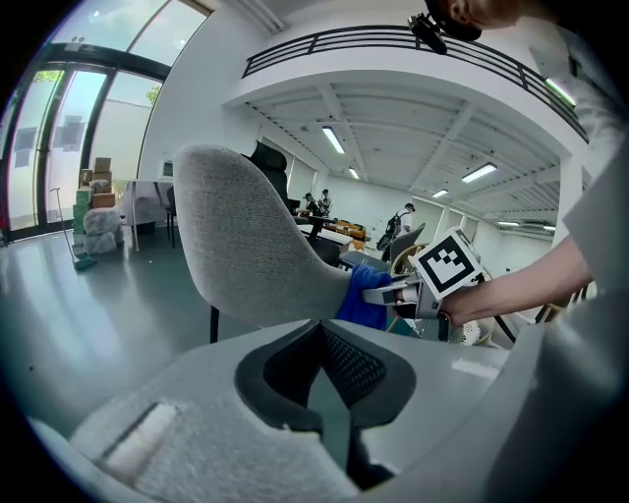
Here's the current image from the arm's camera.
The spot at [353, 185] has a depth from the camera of 4.89 m.
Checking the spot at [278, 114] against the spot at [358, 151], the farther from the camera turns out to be the spot at [358, 151].
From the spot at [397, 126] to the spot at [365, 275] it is 3.05 m.
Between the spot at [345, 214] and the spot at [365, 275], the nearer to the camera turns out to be the spot at [365, 275].
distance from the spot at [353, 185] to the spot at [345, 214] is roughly 1.08 m
